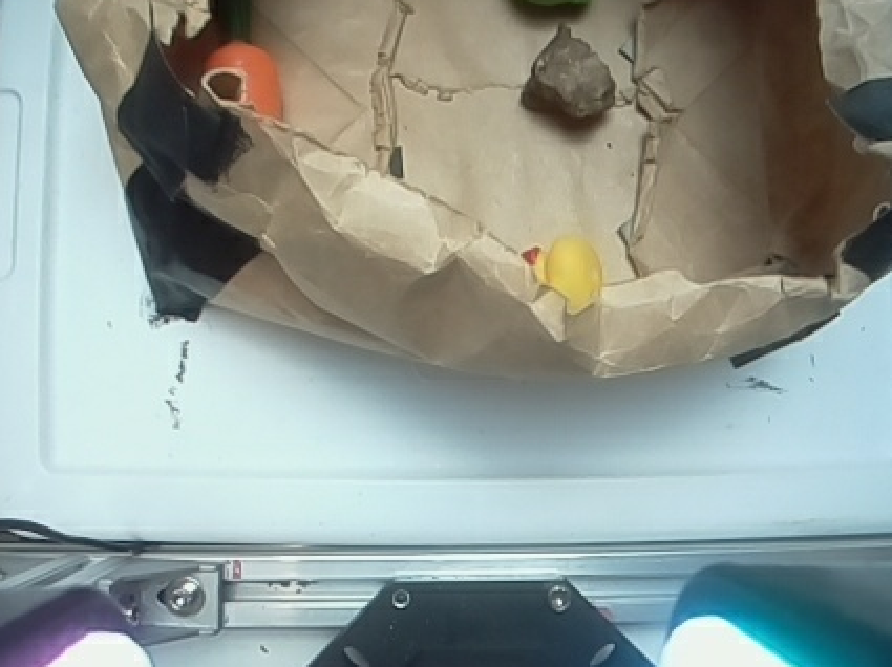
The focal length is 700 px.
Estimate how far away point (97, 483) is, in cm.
27.9
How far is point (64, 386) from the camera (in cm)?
28.1
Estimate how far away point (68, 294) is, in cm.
28.3
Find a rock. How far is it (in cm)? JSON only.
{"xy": [571, 82], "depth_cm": 26.5}
